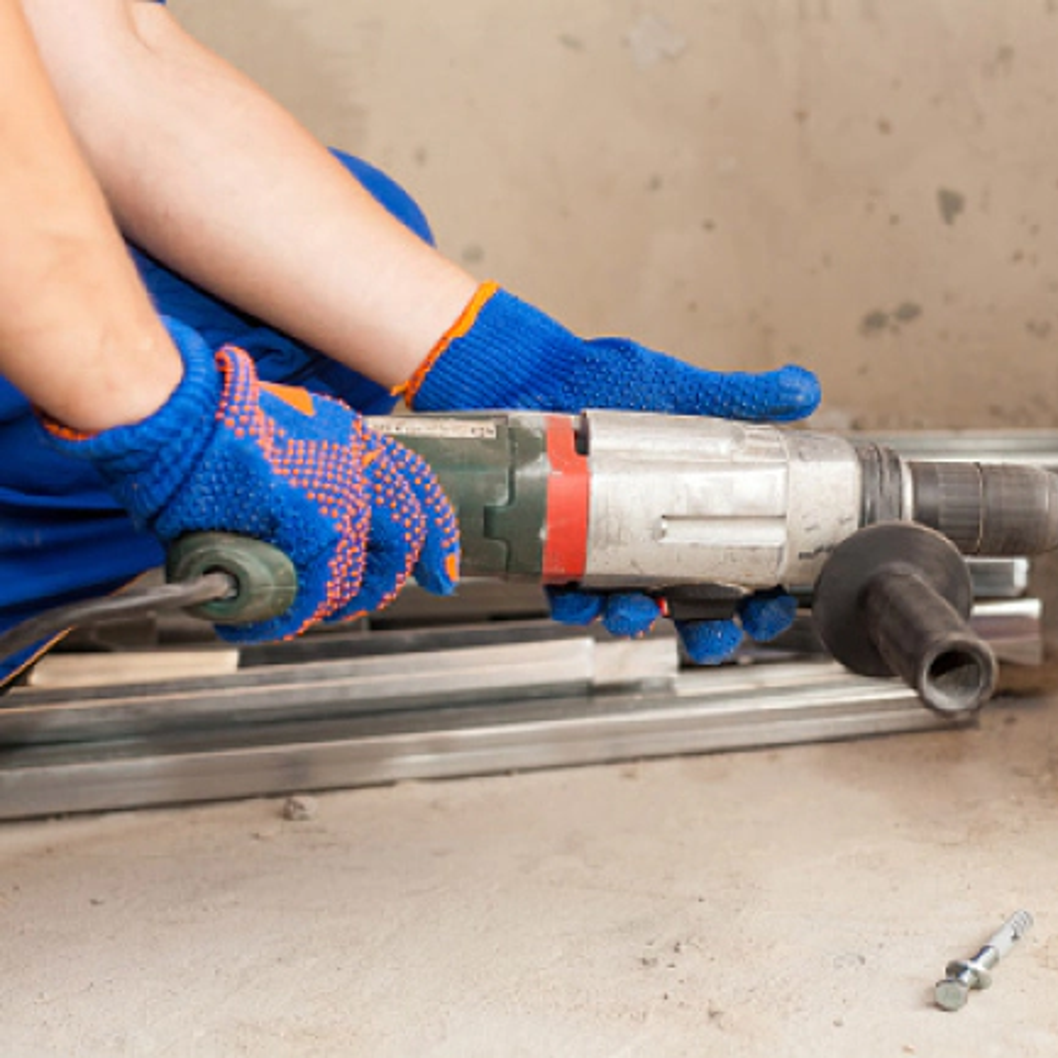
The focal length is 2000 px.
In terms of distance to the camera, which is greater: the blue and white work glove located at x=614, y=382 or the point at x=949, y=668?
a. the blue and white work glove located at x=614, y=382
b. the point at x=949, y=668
a

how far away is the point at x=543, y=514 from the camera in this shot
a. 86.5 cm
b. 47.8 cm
a

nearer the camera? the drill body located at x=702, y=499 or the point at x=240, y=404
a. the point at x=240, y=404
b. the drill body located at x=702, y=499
a

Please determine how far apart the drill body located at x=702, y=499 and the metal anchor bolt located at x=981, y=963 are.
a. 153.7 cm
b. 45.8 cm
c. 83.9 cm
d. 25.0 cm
d

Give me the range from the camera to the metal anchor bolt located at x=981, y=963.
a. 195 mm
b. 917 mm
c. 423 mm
b

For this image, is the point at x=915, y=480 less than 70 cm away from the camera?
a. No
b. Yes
a

